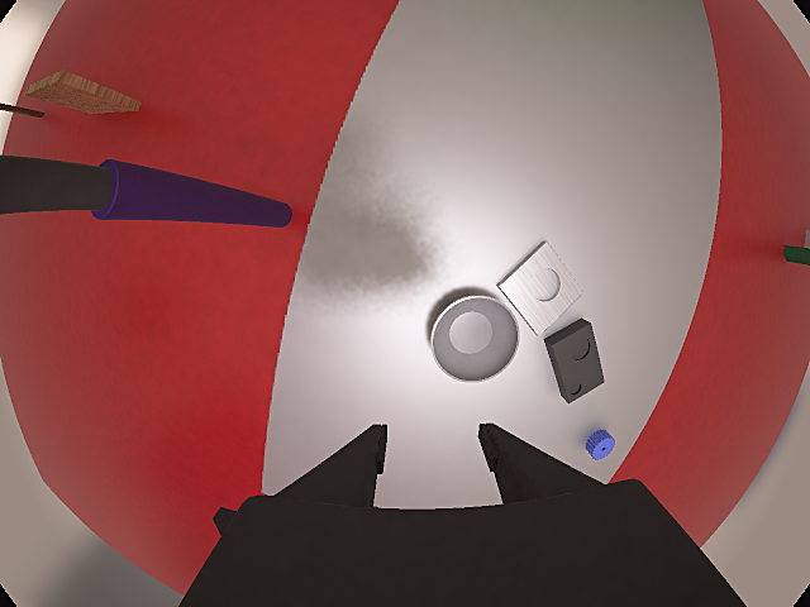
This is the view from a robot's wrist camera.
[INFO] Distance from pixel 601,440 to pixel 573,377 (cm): 13
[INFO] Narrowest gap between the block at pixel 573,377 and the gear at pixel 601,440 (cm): 9
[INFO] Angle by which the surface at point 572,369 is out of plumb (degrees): 90
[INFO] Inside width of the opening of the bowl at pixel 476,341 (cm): 9
